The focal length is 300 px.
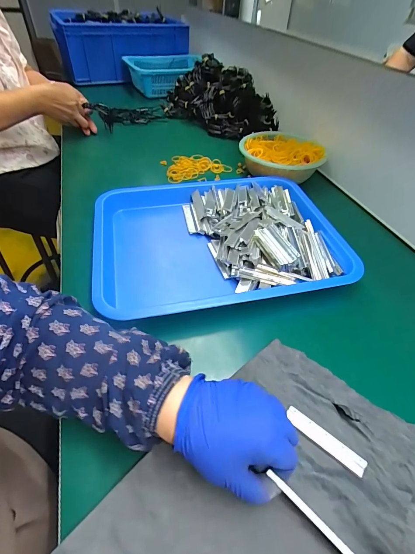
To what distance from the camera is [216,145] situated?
84.9 centimetres

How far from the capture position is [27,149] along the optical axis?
0.807m

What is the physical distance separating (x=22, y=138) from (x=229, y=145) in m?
0.555

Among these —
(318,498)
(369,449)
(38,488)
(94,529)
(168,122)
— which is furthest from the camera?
(168,122)

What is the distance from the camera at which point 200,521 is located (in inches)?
9.87

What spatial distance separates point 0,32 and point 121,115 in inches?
13.07

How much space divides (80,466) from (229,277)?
28.6 cm

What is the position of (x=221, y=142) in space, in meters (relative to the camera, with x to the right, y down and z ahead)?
(0.039, -0.383, 0.842)

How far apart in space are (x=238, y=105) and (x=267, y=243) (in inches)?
20.66

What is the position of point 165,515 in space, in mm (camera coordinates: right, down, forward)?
(-36, 203, 252)

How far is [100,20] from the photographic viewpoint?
1055 millimetres

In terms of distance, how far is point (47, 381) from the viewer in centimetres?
26.9

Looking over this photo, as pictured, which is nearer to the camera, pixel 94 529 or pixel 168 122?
pixel 94 529

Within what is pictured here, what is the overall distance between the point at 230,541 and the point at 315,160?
63.4 cm

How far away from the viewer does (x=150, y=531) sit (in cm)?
24.5

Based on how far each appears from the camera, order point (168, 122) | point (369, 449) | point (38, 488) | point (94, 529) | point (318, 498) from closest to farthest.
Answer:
point (94, 529) < point (318, 498) < point (369, 449) < point (38, 488) < point (168, 122)

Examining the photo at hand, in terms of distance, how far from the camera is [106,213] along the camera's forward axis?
1.778ft

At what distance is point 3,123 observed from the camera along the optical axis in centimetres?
61.6

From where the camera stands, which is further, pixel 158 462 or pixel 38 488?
pixel 38 488

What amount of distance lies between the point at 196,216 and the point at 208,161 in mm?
235

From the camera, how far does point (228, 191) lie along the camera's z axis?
0.580m

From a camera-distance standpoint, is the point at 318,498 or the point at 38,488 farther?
the point at 38,488

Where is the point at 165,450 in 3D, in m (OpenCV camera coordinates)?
(-0.040, 0.166, 0.282)
